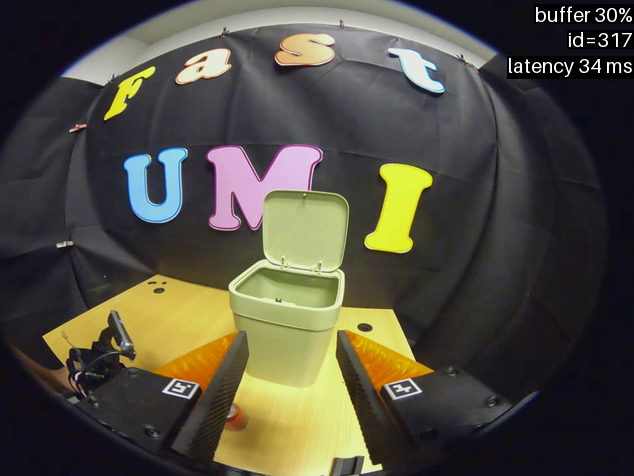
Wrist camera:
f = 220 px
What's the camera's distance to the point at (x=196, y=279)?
approximately 30.3 inches
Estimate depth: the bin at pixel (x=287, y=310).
approximately 11.6 inches
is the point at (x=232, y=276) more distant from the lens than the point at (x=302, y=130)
yes
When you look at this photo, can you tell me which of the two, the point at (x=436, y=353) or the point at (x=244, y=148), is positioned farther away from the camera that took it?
the point at (x=436, y=353)
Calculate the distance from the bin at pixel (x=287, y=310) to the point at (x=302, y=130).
approximately 20.0 inches
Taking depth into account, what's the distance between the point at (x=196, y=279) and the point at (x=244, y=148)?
approximately 24.4 inches
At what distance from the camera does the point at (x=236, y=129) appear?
approximately 20.2 inches
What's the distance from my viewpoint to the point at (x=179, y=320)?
approximately 20.7 inches
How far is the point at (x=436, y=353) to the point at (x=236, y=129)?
approximately 44.8 inches
